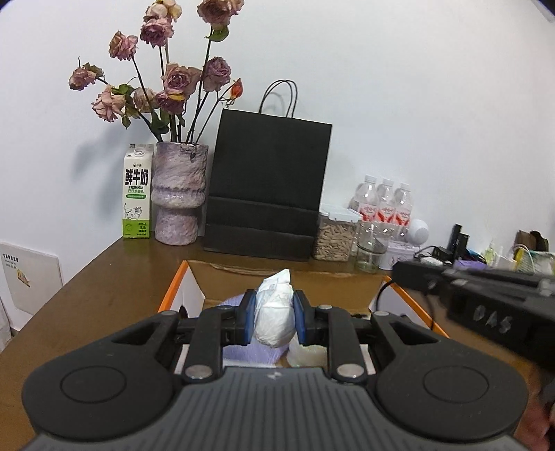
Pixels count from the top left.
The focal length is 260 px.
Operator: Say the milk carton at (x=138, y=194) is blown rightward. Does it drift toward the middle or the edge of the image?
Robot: the middle
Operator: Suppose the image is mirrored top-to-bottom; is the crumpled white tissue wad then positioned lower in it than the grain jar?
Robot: no
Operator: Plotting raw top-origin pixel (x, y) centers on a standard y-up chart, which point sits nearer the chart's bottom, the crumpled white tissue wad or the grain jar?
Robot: the grain jar
